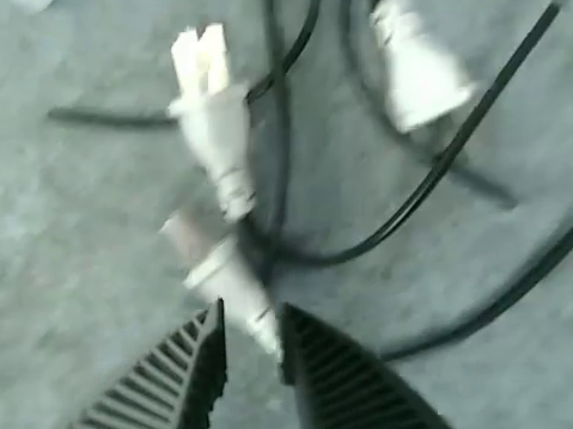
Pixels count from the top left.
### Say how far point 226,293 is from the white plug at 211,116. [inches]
2.0in.

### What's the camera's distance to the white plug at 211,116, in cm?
15.6cm.

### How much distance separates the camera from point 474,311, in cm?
16.4cm.

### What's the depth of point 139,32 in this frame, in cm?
17.2cm.

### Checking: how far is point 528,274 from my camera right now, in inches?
6.5in.

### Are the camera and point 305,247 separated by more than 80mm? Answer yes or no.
Yes.

